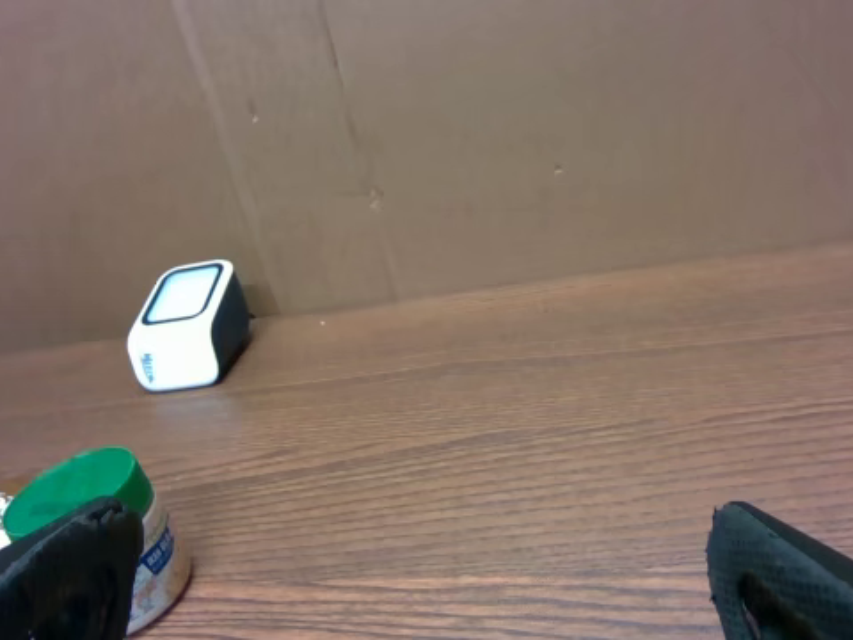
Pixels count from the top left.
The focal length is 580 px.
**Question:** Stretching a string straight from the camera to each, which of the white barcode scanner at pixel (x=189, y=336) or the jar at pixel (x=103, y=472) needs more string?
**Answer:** the white barcode scanner

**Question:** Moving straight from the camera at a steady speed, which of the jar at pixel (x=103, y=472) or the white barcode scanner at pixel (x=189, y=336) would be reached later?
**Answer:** the white barcode scanner

